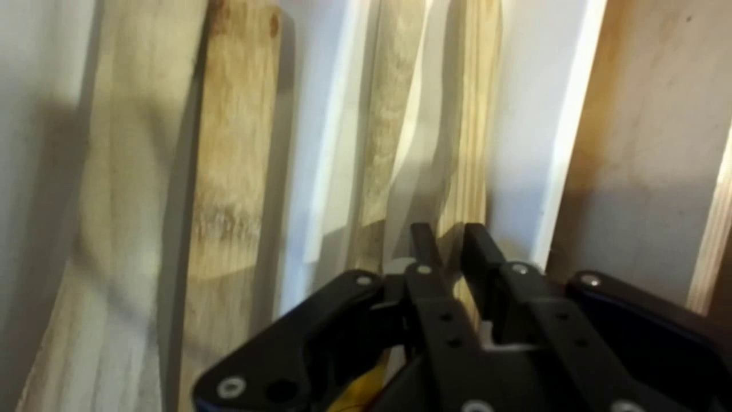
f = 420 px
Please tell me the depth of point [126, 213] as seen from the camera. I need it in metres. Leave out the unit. 0.127
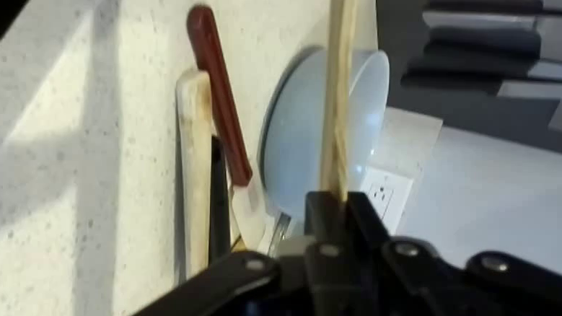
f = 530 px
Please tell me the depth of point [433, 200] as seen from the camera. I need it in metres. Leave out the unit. 1.043
